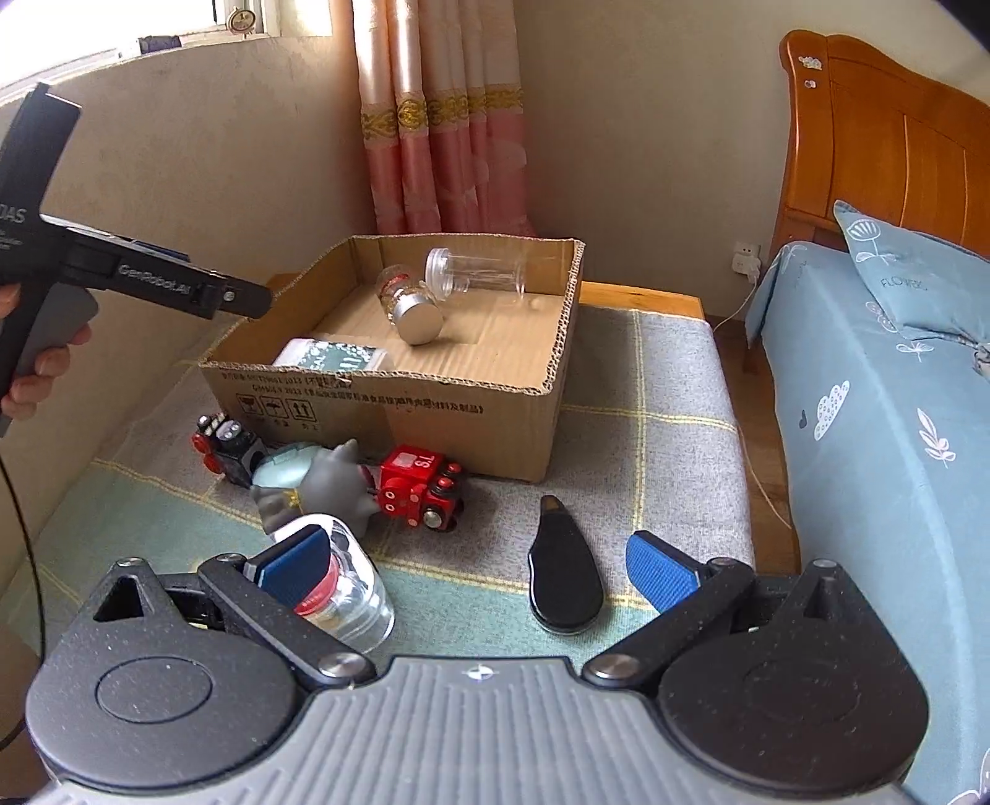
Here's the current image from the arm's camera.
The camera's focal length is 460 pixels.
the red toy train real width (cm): 5.1
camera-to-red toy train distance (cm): 25.4
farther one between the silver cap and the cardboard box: silver cap
